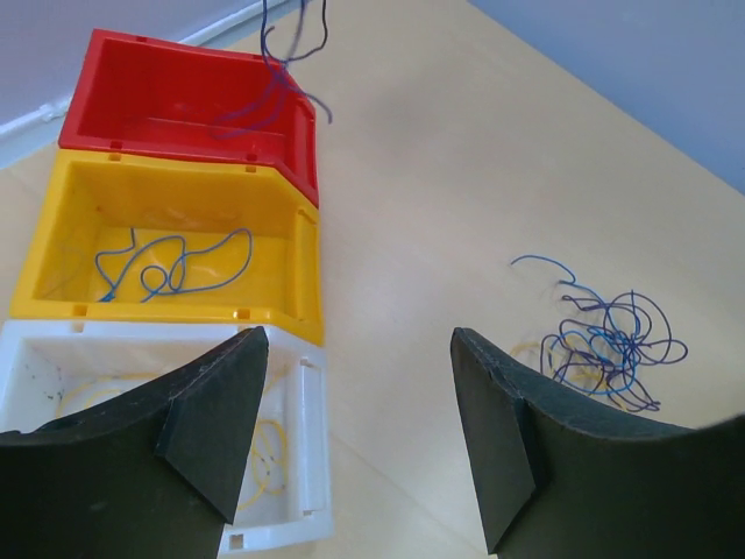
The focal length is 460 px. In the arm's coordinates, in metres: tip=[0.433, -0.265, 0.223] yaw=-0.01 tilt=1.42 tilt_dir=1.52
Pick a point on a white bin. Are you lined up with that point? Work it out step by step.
White bin: at (305, 408)
Spot straight below the gripper: (305, 437)
Gap right in the picture ~ -0.001 m
Gap up in the picture ~ 0.018 m
Picture right, in the arm's axes = (cos(yaw), sin(yaw)) = (cos(-0.01), sin(-0.01)) = (1.000, -0.010)
Picture up, in the arm's axes = (-sin(yaw), cos(yaw)) = (0.010, 1.000)
Move = gap right * picture right + gap up * picture up = -0.001 * (1.000, -0.010) + 0.018 * (0.010, 1.000) = (-0.001, 0.018) m
Goal = tip + move = (0.433, -0.265) + (-0.001, 0.018) = (0.432, -0.247) m
Length of the move = sqrt((-0.001)**2 + 0.018**2) = 0.018 m
Lined up (within 0.02 m)? 0.018 < 0.02, so yes
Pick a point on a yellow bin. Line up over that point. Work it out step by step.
Yellow bin: at (164, 192)
Spot straight below the gripper: (305, 437)
Gap right in the picture ~ -0.114 m
Gap up in the picture ~ 0.159 m
Picture right, in the arm's axes = (cos(yaw), sin(yaw)) = (cos(-0.01), sin(-0.01)) = (1.000, -0.010)
Picture up, in the arm's axes = (-sin(yaw), cos(yaw)) = (0.010, 1.000)
Move = gap right * picture right + gap up * picture up = -0.114 * (1.000, -0.010) + 0.159 * (0.010, 1.000) = (-0.112, 0.160) m
Goal = tip + move = (0.433, -0.265) + (-0.112, 0.160) = (0.321, -0.105) m
Length of the move = sqrt((-0.112)**2 + 0.160**2) = 0.195 m
Already lined up (within 0.02 m)? 0.195 >= 0.02, so no
